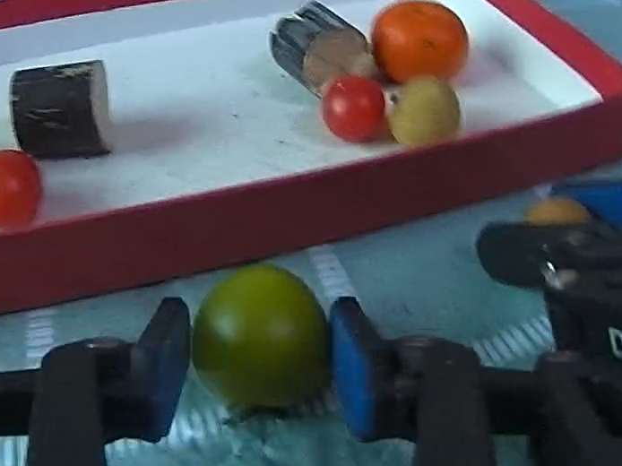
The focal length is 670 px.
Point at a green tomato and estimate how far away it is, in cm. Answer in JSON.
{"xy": [260, 335], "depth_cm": 13.9}
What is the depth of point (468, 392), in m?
0.083
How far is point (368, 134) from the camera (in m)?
0.256
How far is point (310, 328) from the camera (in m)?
0.142
